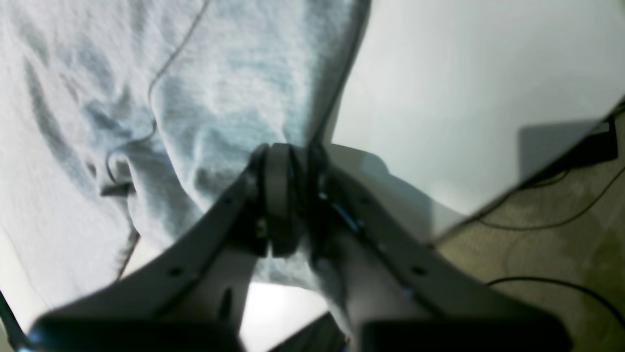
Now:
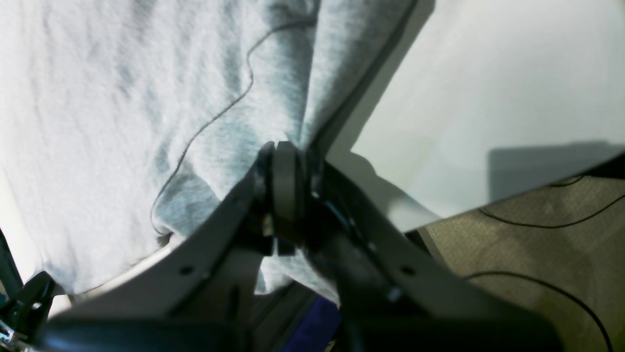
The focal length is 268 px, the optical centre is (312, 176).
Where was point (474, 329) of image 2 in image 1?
on the gripper
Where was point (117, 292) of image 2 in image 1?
on the gripper
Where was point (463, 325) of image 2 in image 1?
on the gripper
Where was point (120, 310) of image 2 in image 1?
on the gripper
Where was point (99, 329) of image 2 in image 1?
on the gripper
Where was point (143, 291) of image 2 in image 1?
on the gripper
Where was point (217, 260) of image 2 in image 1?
on the gripper
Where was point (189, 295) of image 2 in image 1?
on the gripper
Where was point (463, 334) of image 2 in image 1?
on the gripper
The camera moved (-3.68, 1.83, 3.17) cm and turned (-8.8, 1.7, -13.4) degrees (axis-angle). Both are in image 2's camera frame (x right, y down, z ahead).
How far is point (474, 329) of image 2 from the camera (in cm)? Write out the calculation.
Match in image 1: it moves with the camera, so can't triangulate
Depth by eye: about 3.9 cm
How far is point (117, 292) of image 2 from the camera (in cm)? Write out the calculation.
Match in image 1: it moves with the camera, so can't triangulate
Depth by eye: about 5.1 cm
